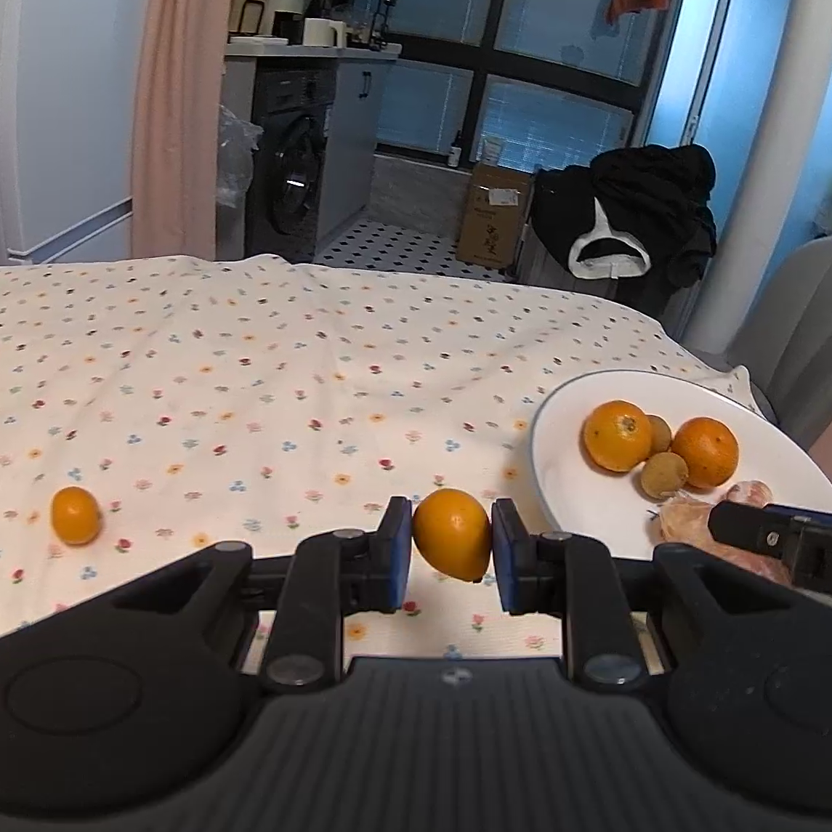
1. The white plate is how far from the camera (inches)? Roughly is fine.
About 11 in.
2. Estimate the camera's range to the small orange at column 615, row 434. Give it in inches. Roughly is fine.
11 in, roughly.
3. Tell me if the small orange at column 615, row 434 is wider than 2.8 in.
Nope.
